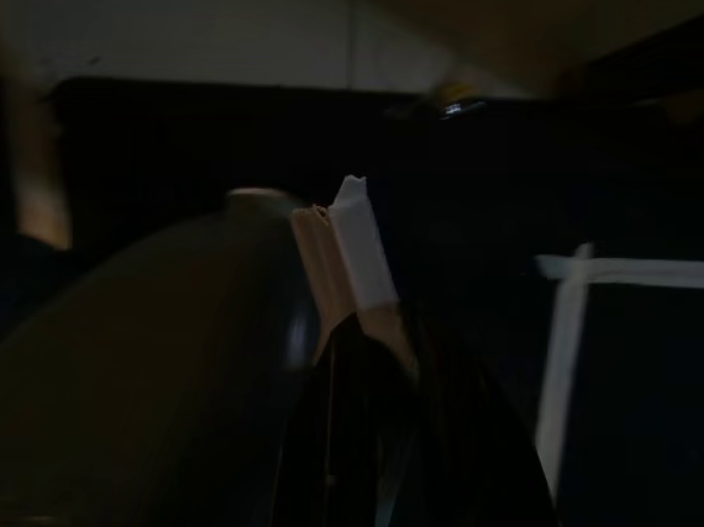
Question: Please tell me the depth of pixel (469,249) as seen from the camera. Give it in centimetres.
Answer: ~60.6cm

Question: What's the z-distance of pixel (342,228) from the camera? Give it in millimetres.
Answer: ~95mm

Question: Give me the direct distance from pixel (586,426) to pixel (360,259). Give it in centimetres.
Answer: ~65.0cm

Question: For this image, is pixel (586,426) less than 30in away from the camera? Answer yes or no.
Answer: yes

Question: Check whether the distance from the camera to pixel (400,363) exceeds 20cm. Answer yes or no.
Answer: no

